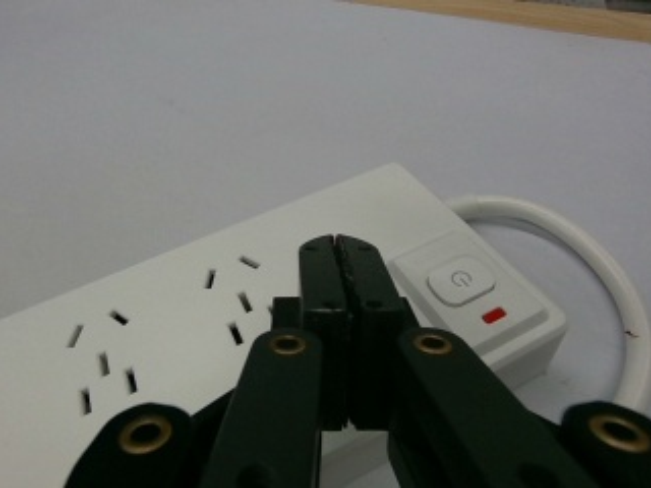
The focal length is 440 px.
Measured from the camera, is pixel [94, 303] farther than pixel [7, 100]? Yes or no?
No.

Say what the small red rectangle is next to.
The small red rectangle is next to the power button.

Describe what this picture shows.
A black two-fingered gripper is held in front of a white power strip with a power button, lying on a pale surface.

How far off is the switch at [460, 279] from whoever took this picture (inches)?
About 5.1 inches from the camera.

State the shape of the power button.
A square with rounded corners

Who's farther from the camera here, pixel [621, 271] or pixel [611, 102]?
Pixel [611, 102], by depth.

